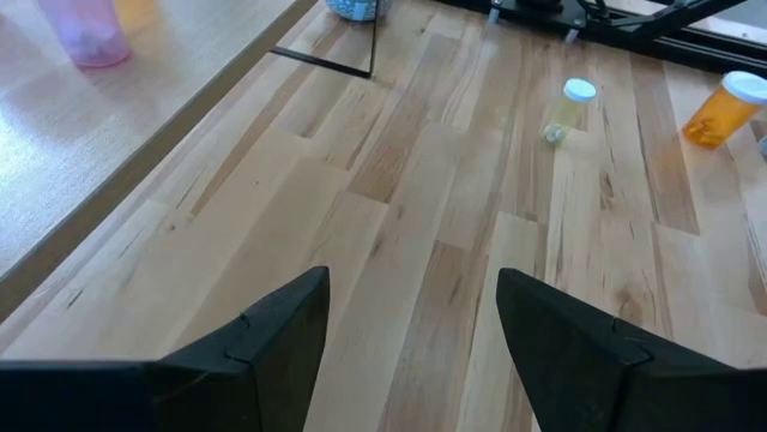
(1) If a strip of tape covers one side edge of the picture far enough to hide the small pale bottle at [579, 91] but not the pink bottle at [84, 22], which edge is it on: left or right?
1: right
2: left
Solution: 1
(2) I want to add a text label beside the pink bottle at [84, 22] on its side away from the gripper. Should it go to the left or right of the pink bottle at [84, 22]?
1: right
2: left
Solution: 2
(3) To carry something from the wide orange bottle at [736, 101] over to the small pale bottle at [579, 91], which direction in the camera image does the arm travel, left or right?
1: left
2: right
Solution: 1
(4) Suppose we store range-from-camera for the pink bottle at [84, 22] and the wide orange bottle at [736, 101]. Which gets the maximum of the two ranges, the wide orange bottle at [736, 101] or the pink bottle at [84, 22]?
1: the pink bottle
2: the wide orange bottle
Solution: 2
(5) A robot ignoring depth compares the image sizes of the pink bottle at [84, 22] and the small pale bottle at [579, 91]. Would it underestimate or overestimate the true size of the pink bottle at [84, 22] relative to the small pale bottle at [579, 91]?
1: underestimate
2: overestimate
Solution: 2
